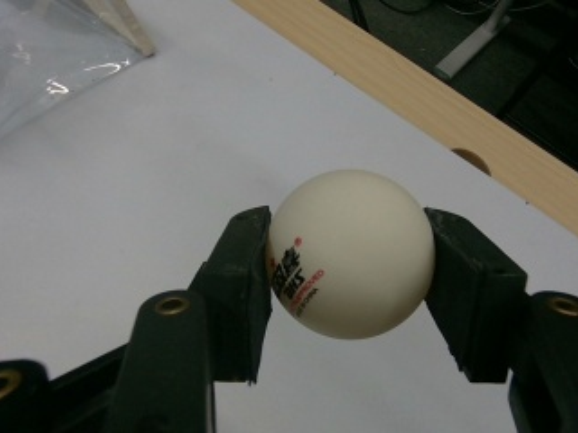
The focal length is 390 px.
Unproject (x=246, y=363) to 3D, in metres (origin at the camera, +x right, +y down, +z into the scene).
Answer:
(-0.008, 0.028, 0.074)

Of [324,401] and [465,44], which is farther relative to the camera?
[465,44]

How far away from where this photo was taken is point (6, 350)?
0.227 meters

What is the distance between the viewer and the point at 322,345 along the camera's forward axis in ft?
0.800

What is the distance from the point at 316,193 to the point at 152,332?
4.3 cm

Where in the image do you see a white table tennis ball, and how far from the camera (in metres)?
(349,251), 0.078 metres

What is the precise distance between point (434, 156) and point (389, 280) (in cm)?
27.1

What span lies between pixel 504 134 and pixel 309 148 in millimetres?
206

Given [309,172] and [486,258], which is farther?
[309,172]

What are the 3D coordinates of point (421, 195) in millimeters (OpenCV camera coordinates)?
(104, -16, 302)

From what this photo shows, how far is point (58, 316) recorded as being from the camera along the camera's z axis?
0.237 metres

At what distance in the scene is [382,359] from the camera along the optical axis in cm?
24.3

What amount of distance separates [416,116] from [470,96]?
1.055m

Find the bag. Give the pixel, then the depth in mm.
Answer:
(13, 62), 321 mm

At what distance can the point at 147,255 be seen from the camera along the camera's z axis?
10.22 inches

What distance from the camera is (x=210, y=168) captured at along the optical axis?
29.4 cm

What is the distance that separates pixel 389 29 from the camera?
1.370 metres

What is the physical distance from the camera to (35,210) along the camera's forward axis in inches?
10.48

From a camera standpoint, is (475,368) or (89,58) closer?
(475,368)
